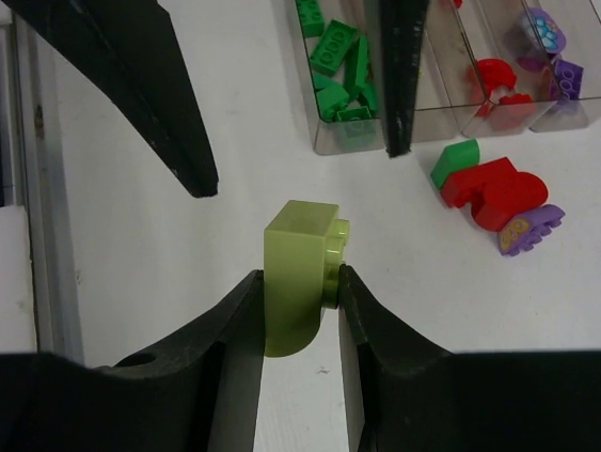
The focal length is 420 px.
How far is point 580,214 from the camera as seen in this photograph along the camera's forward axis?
41.2 cm

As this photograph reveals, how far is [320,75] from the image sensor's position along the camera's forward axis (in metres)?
0.42

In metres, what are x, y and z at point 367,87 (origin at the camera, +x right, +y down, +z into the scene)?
(0.068, -0.141, 0.423)

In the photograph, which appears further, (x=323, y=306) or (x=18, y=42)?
(x=18, y=42)

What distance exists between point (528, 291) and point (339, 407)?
204 millimetres

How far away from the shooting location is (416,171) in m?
0.41

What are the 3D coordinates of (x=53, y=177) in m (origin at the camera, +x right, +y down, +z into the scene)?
(-0.224, -0.044, 0.389)

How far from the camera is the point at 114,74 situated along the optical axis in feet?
0.30

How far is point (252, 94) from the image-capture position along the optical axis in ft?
1.42

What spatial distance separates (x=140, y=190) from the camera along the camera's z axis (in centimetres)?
39.0

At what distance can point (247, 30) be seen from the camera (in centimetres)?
45.8

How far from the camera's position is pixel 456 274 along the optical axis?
0.38 meters

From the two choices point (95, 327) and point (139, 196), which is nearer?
point (95, 327)

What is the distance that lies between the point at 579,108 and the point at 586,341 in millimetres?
224

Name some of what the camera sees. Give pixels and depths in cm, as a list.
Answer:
- lime brick [296,258]: 13.2 cm

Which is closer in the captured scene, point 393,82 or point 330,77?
point 393,82

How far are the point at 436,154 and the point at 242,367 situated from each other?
0.38 m

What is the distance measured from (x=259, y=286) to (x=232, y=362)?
1.72 inches
